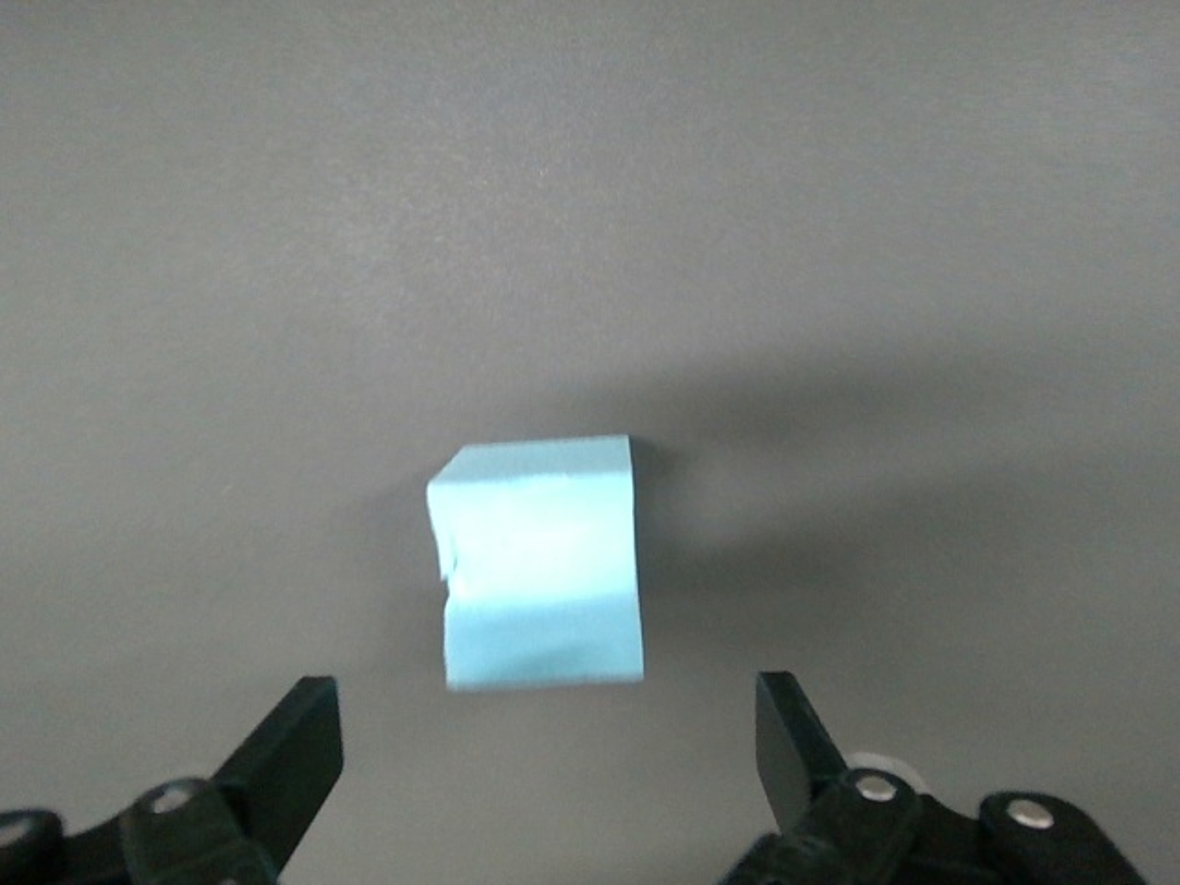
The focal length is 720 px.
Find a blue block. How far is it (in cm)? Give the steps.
Pixel: (530, 517)
Endpoints: (441, 568), (634, 557)
Apparent size = sqrt((634 - 441)^2 + (568 - 557)^2) = 193 px
Physical size ≈ 5.4 cm
Depth = focal length * physical size / apparent size = 720 * 5.4 / 193 = 20.1 cm
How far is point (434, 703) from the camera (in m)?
0.27
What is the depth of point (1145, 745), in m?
0.26
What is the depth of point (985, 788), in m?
0.27
